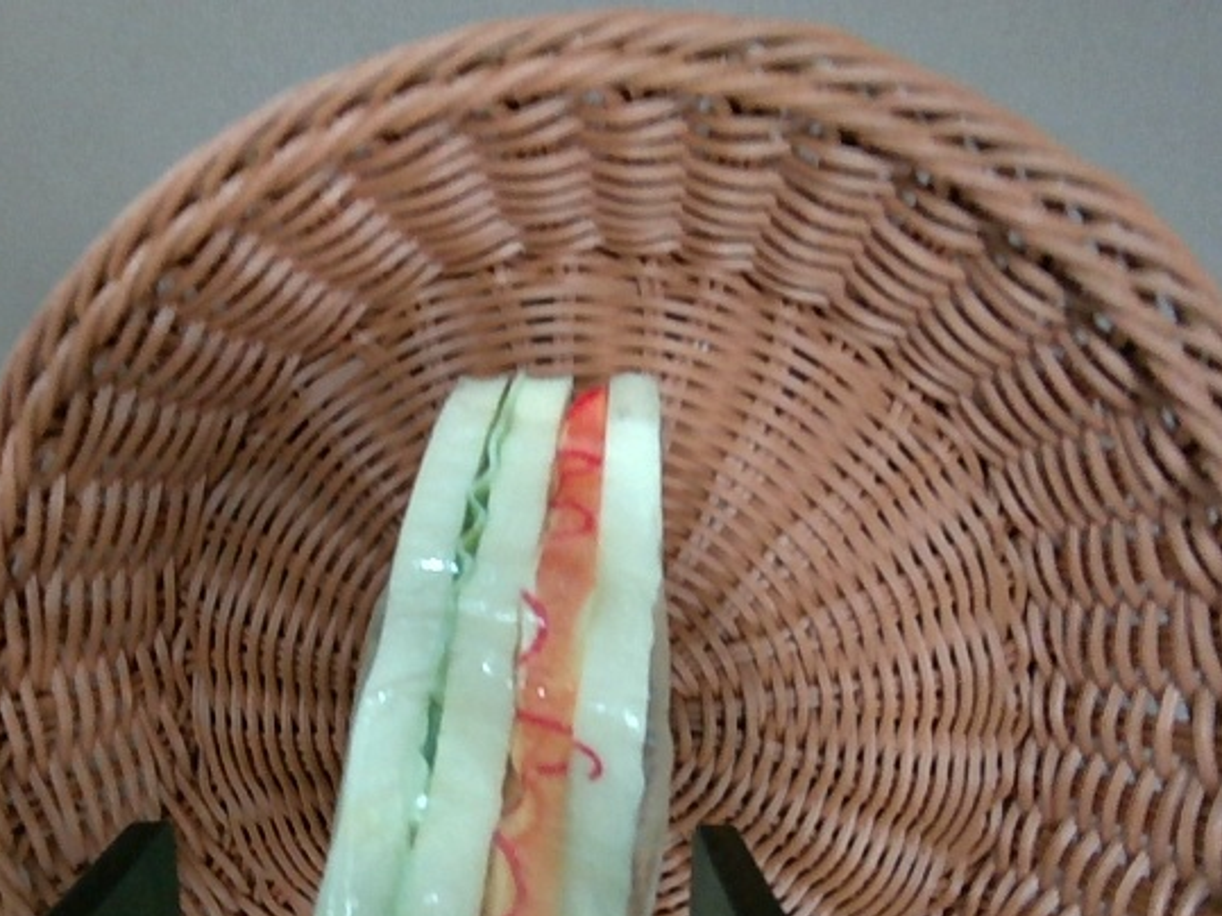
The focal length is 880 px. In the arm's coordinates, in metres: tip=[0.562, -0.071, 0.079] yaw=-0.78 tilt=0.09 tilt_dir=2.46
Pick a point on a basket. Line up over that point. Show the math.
Basket: at (937, 352)
Spot straight below the gripper: (442, 837)
Offset right in the picture ≈ 0.104 m
Offset up in the picture ≈ 0.089 m
Picture right, in the arm's axes = (cos(yaw), sin(yaw)) = (cos(-0.78), sin(-0.78)) = (0.711, -0.703)
Picture up, in the arm's axes = (-sin(yaw), cos(yaw)) = (0.703, 0.711)
Move = offset right × picture right + offset up × picture up = 0.104 × (0.711, -0.703) + 0.089 × (0.703, 0.711) = (0.137, -0.010) m
Target = tip + move = (0.562, -0.071) + (0.137, -0.010) = (0.699, -0.081) m
Length of the move = √(0.137² + (-0.010)²) = 0.137 m
Already lined up (within 0.02 m)? 0.137 ≥ 0.02, so no
